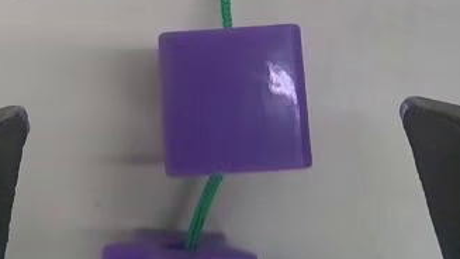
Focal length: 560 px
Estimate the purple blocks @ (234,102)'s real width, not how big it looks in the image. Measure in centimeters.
2.6cm
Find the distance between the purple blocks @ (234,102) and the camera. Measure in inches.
4.0in
